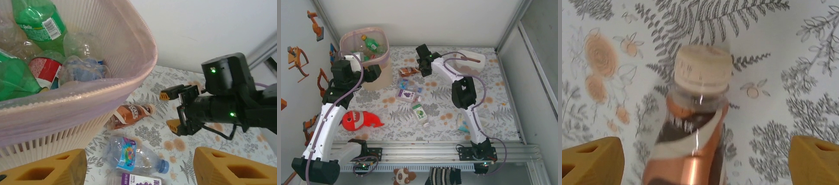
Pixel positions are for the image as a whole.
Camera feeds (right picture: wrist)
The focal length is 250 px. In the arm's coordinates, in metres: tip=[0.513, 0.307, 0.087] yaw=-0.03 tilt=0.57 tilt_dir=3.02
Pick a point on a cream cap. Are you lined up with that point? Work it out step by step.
Cream cap: at (703, 68)
Going straight down, the gripper lands at: (767, 78)
Offset right in the image ≈ -0.024 m
Offset up in the image ≈ 0.012 m
Image right, in the arm's axes = (cos(yaw), sin(yaw)) = (cos(-0.03), sin(-0.03)) = (1.000, -0.030)
Image up, in the arm's axes = (-sin(yaw), cos(yaw)) = (0.030, 1.000)
Move = offset right × image right + offset up × image up = -0.024 × (1.000, -0.030) + 0.012 × (0.030, 1.000) = (-0.024, 0.013) m
New position = tip + move = (0.513, 0.307) + (-0.024, 0.013) = (0.489, 0.320) m
Length of the move = √((-0.024)² + 0.013²) = 0.027 m
Lined up (within 0.02 m)? 0.027 ≥ 0.02, so no
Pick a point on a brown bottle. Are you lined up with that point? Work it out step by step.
Brown bottle: at (692, 141)
Going straight down, the gripper lands at: (767, 78)
Offset right in the image ≈ -0.025 m
Offset up in the image ≈ -0.029 m
Image right, in the arm's axes = (cos(yaw), sin(yaw)) = (cos(-0.03), sin(-0.03)) = (1.000, -0.030)
Image up, in the arm's axes = (-sin(yaw), cos(yaw)) = (0.030, 1.000)
Move = offset right × image right + offset up × image up = -0.025 × (1.000, -0.030) + (-0.029) × (0.030, 1.000) = (-0.026, -0.028) m
New position = tip + move = (0.513, 0.307) + (-0.026, -0.028) = (0.487, 0.279) m
Length of the move = √((-0.026)² + (-0.028)²) = 0.038 m
Lined up (within 0.02 m)? 0.038 ≥ 0.02, so no
